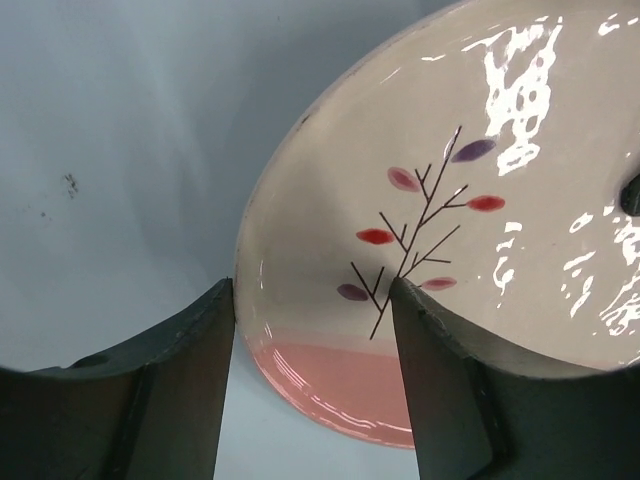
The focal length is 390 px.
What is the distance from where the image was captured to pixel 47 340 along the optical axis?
142mm

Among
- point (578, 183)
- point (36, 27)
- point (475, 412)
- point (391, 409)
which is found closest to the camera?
point (475, 412)

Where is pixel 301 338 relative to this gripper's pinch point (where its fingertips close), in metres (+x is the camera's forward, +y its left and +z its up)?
(0.013, 0.007, -0.022)

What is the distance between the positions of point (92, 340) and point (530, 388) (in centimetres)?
15.1

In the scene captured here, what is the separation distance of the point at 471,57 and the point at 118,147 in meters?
0.122

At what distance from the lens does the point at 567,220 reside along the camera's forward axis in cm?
15.6

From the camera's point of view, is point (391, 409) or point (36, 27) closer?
point (36, 27)

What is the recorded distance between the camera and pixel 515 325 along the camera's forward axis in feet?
0.563

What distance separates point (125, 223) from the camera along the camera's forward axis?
0.141m

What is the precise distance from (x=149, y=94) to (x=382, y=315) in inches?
4.78

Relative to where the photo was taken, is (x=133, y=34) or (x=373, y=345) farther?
(x=373, y=345)

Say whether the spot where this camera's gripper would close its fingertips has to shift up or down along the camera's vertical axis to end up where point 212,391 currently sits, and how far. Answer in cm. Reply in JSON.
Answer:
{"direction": "down", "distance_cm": 2.3}

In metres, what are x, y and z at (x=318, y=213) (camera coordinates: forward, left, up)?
(0.144, 0.002, 0.011)

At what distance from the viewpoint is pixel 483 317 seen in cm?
16.7

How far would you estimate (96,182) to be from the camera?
0.134m

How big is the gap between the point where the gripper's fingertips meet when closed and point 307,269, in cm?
0.9

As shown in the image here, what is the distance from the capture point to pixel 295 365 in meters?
0.166

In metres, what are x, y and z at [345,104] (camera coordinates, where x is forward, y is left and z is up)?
(0.130, -0.007, 0.046)

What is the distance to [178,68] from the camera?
0.438 feet

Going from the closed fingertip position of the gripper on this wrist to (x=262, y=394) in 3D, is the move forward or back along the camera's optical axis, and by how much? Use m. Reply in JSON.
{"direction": "forward", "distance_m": 0.030}

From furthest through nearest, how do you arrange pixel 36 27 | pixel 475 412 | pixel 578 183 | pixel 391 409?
pixel 391 409
pixel 578 183
pixel 36 27
pixel 475 412

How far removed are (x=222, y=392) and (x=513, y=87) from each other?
0.136m

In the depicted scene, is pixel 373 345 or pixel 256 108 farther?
pixel 373 345

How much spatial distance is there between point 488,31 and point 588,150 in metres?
0.061

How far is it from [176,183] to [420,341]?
10.1 centimetres

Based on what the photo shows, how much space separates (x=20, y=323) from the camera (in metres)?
0.137

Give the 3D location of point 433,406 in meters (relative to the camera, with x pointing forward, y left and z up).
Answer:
(0.098, -0.028, -0.041)
